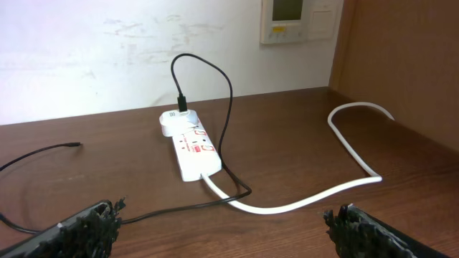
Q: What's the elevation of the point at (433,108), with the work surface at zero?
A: 6 centimetres
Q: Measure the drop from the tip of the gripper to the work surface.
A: 18 centimetres
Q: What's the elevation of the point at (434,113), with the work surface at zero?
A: 5 centimetres
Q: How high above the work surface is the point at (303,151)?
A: 0 centimetres
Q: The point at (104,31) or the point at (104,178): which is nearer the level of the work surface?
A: the point at (104,178)
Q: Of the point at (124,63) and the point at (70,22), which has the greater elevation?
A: the point at (70,22)
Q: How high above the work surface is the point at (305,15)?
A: 21 centimetres
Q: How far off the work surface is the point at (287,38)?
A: 15 centimetres
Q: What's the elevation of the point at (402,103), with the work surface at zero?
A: 5 centimetres
